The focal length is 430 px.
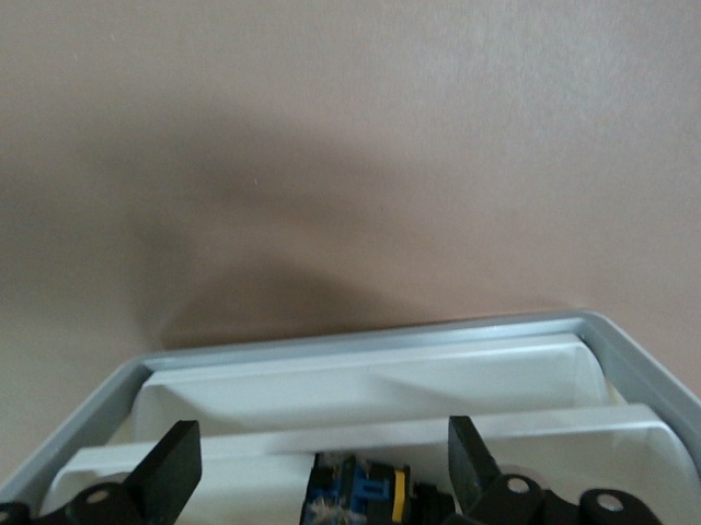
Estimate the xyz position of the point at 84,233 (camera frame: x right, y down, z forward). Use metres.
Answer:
(-0.156, -0.020, 0.244)

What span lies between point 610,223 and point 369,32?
0.156 meters

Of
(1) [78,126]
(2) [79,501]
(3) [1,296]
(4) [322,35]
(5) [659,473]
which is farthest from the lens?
(3) [1,296]

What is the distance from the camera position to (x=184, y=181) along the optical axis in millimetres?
228

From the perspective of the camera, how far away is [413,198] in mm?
224

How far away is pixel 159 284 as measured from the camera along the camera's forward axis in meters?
0.254

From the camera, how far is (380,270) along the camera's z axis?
24.0cm

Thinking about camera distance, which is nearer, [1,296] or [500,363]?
[500,363]

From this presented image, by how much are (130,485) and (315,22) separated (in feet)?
0.642

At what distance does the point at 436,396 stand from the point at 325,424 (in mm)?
65

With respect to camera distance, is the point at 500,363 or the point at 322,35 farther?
the point at 500,363

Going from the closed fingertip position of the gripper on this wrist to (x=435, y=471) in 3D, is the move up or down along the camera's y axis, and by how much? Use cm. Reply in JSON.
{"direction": "down", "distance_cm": 2.0}

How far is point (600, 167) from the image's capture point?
211 mm

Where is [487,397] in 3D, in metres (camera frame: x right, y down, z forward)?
(0.072, 0.070, 0.226)

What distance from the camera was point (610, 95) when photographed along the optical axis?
199 mm

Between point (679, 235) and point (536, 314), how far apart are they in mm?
83

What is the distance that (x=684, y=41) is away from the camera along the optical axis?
0.618ft

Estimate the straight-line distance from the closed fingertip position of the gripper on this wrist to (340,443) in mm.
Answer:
11

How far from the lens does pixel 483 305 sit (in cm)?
24.4

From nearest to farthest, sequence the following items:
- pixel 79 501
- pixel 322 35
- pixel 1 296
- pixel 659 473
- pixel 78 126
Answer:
1. pixel 79 501
2. pixel 659 473
3. pixel 322 35
4. pixel 78 126
5. pixel 1 296

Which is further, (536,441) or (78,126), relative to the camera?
(78,126)

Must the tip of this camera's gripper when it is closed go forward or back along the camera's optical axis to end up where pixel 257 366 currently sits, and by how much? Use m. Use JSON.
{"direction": "forward", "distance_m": 0.077}

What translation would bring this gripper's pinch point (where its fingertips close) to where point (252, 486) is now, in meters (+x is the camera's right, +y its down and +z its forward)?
(-0.033, 0.031, 0.015)

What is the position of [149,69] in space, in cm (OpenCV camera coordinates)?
(-10.1, -9.8, 20.8)

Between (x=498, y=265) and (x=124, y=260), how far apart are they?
0.709 ft

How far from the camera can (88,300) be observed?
0.261 m

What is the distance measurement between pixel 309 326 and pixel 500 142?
0.147 meters
